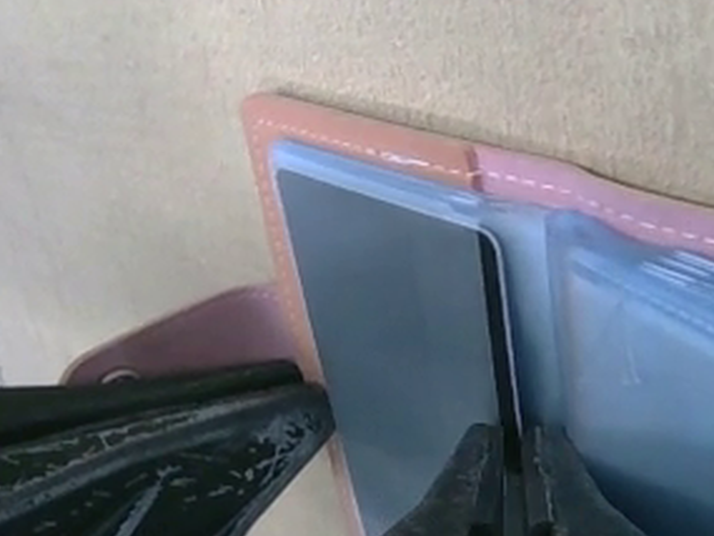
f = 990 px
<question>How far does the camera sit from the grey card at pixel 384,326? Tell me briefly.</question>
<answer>16.3 cm.</answer>
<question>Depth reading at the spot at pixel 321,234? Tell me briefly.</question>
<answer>The spot at pixel 321,234 sits about 16.7 cm away.</answer>
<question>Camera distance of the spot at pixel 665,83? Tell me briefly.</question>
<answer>The camera is 10.8 cm from the spot at pixel 665,83.</answer>
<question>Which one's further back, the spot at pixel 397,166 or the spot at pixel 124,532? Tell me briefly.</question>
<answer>The spot at pixel 124,532 is the farther one.</answer>
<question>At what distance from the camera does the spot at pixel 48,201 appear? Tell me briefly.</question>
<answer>Close to 30.3 cm.</answer>
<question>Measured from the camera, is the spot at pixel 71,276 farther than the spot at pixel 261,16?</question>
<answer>yes</answer>
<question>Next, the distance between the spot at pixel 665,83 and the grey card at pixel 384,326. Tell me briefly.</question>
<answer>Somewhere around 7.0 cm.</answer>
